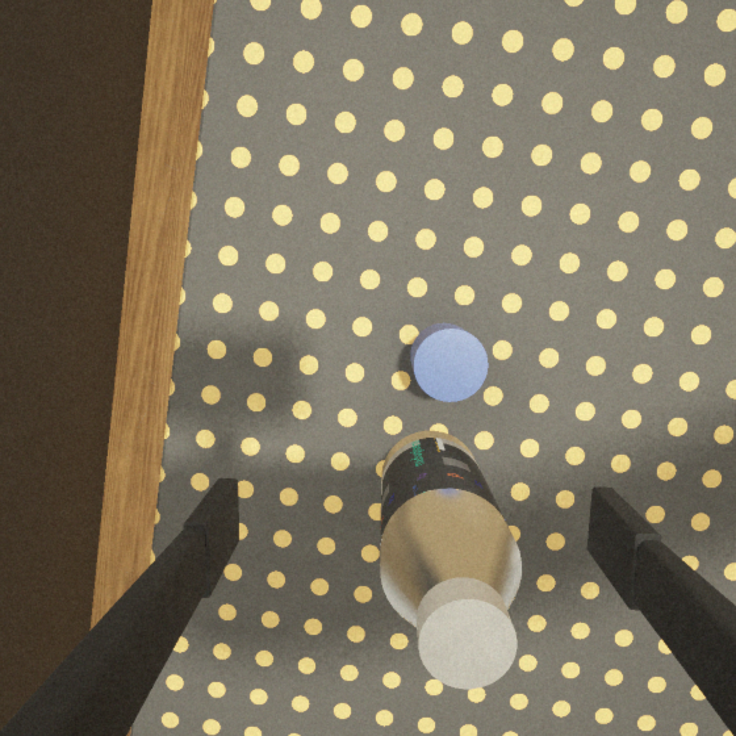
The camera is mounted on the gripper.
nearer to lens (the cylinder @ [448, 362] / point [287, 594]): cylinder @ [448, 362]
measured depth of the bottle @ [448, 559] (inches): 7.8
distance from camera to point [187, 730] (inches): 14.1
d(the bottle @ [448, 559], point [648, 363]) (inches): 7.2
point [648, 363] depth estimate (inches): 12.4
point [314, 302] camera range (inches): 12.4
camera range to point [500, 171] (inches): 11.9
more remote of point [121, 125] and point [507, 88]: point [121, 125]
